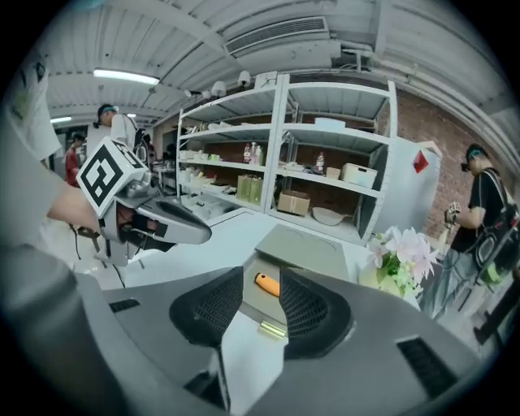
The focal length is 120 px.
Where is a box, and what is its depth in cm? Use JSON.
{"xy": [293, 201], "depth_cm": 110.6}
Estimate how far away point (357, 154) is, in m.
1.18
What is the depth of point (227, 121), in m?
1.94
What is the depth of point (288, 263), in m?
0.27
